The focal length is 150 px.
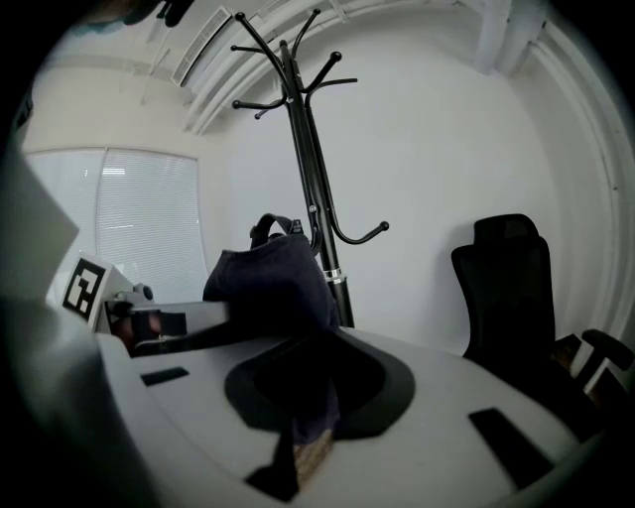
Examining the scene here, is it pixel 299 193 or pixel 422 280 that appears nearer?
pixel 422 280

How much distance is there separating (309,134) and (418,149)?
2.444 feet

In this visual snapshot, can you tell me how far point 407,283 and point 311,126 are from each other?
0.826 meters

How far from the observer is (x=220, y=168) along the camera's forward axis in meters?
1.407

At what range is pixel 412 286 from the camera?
739mm

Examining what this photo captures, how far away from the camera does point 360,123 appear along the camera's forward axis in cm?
73.4

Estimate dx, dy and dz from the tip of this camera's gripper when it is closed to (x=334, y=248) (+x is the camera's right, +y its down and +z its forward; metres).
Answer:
(0.033, -0.059, 0.153)

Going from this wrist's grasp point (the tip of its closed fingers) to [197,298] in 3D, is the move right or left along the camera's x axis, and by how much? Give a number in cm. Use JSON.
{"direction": "left", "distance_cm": 125.1}

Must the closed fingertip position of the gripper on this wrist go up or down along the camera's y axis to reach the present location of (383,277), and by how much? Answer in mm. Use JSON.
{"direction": "down", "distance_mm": 90}

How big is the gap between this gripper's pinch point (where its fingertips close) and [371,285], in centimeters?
81.5

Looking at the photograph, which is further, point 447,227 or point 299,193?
point 299,193

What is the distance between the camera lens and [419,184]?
657 millimetres

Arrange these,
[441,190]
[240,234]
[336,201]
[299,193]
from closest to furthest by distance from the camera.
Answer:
[441,190] < [336,201] < [299,193] < [240,234]

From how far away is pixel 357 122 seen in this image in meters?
0.740

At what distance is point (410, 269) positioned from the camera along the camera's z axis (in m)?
0.735

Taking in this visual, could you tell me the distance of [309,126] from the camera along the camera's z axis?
243 millimetres

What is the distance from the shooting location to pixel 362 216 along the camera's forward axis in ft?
2.688

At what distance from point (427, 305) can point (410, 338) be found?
24.8cm

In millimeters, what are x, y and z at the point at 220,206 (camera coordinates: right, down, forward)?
(-1064, -487, 1399)

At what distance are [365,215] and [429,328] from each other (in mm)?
765

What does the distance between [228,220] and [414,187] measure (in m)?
1.584

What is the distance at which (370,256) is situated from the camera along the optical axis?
828 millimetres

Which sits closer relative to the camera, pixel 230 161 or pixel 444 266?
pixel 444 266

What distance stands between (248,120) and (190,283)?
1.820 metres

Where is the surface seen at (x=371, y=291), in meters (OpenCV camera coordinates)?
(0.307, 0.233, 0.849)

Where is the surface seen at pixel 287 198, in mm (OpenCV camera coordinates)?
(-243, -396, 1062)

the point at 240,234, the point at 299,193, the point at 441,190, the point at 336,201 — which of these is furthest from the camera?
the point at 240,234
